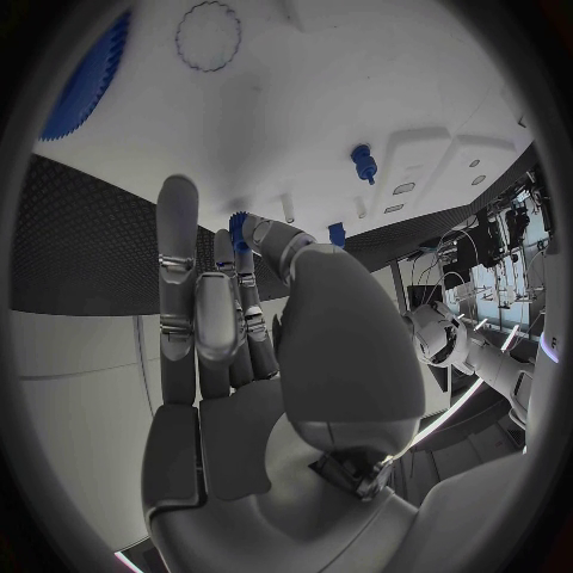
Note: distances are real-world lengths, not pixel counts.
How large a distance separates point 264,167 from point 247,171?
0.036ft

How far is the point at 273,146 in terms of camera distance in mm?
81

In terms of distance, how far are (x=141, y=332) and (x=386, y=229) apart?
1389 millimetres

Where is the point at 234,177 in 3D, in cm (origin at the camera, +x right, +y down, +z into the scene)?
(-3.2, -5.9, 9.7)

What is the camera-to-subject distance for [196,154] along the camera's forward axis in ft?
0.236

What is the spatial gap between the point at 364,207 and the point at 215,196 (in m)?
0.144

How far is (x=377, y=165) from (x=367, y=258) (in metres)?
0.440

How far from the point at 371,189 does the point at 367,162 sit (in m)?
0.053

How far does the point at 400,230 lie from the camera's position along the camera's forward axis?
0.934 feet

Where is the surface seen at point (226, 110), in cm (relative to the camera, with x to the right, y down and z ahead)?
(-2.6, -6.5, 5.5)

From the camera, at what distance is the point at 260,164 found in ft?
0.301

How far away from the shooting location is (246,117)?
6.1 cm

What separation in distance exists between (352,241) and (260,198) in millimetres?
229

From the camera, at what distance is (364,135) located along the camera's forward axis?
3.05 inches

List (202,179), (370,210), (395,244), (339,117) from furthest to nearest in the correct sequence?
(395,244) → (370,210) → (202,179) → (339,117)

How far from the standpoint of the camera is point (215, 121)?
59mm

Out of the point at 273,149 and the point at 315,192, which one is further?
the point at 315,192

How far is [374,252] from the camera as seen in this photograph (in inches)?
16.88

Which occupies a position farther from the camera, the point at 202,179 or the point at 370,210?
the point at 370,210

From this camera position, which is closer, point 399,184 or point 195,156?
point 195,156

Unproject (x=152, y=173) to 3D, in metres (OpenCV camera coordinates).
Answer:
(-0.079, -0.055, 0.070)

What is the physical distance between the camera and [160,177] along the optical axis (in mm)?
75

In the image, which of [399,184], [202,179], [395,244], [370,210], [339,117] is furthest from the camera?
[395,244]
